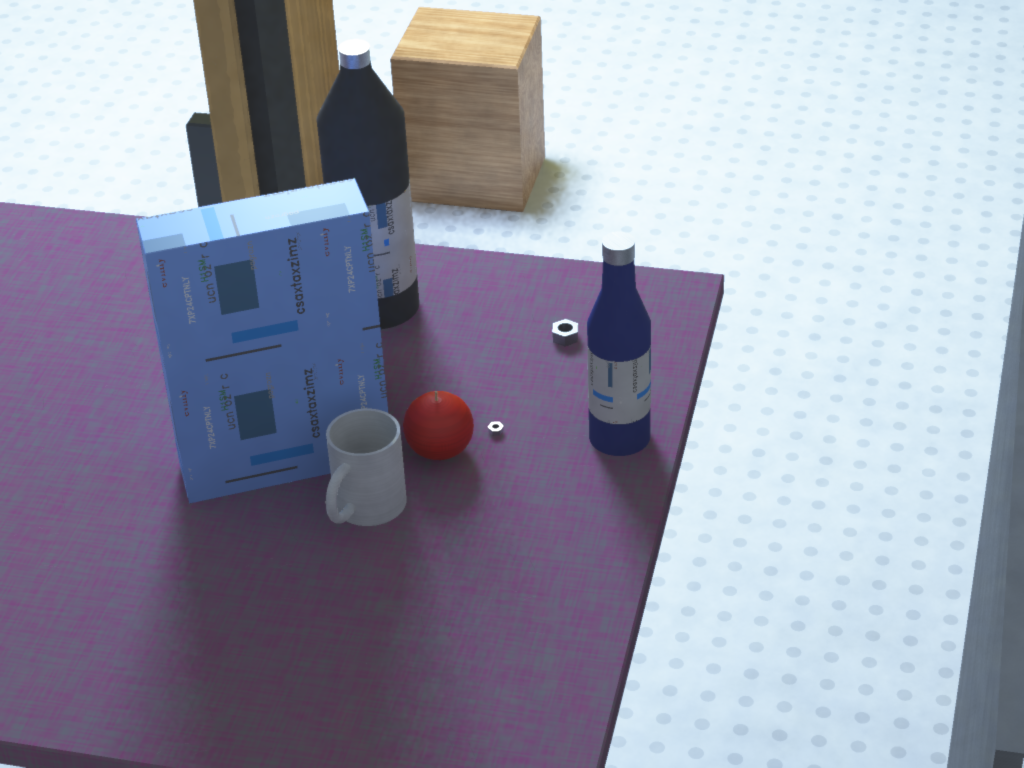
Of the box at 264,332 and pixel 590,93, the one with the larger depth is pixel 590,93.
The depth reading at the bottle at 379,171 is 2.1m.
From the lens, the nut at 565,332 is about 2.1m away.
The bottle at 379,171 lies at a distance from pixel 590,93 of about 2.1m.
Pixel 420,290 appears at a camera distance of 2.2m.
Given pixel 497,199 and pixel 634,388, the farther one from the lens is pixel 497,199.
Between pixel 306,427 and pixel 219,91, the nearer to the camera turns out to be pixel 306,427.
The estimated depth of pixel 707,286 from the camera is 2.2m.
